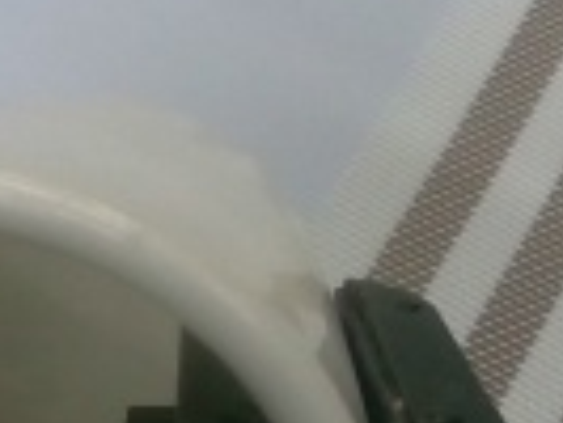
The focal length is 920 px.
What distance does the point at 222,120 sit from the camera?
0.627ft

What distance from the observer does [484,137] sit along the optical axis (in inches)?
7.63

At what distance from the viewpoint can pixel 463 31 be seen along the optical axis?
0.663 feet

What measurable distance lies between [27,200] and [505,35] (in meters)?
0.153

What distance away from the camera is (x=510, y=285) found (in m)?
0.183

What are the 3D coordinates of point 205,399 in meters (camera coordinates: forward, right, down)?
(0.079, -0.007, 0.016)

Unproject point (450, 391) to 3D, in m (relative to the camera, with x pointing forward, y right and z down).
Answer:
(0.081, 0.015, 0.016)

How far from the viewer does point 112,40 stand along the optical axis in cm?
19.6

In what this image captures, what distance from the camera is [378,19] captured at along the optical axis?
0.202 metres

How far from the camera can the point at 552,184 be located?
0.191 metres

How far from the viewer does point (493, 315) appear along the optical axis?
7.11 inches

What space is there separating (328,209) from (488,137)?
0.037 meters

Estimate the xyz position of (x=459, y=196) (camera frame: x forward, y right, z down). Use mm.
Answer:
(189, 35, -3)

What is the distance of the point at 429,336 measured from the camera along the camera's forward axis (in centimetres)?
9.2
